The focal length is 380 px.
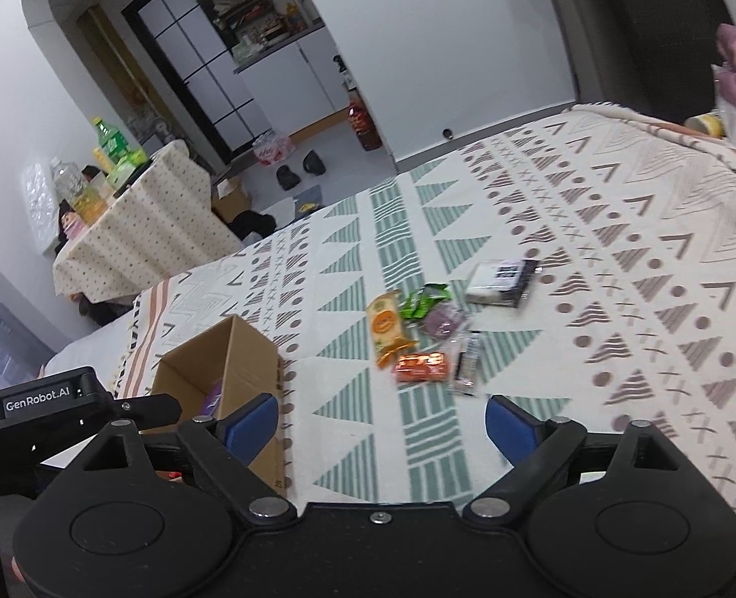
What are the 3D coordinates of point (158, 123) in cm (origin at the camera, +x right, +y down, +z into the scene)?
(-177.7, -148.9, 258.2)

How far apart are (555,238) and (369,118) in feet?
5.462

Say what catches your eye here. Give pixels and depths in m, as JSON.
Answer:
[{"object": "cloth-covered table", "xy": [143, 228], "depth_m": 0.862}, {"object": "orange biscuit pack", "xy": [387, 326], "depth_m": 0.416}, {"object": "green packet", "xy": [423, 301], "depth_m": 0.411}, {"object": "purple sweet", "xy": [442, 321], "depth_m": 0.382}, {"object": "black-and-white packet", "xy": [500, 282], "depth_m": 0.374}, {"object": "small orange wrapper", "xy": [419, 367], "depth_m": 0.359}]

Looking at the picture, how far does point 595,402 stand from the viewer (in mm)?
266

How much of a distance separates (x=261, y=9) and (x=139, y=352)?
2.825 m

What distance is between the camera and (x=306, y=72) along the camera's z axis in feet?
7.495

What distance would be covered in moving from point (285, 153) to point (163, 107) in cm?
142.1

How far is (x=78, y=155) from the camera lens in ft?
4.386

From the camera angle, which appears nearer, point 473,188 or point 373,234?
point 473,188

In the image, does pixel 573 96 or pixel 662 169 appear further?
pixel 573 96

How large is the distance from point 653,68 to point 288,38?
95.49 inches

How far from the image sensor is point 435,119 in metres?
1.466

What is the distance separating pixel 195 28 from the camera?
7.499 feet

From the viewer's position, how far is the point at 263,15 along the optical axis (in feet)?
7.385

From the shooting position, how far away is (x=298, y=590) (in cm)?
3.8

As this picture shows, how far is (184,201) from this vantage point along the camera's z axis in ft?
3.114

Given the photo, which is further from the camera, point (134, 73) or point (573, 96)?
point (134, 73)

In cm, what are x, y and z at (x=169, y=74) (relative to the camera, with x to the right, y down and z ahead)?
(-173.8, -195.4, 251.3)
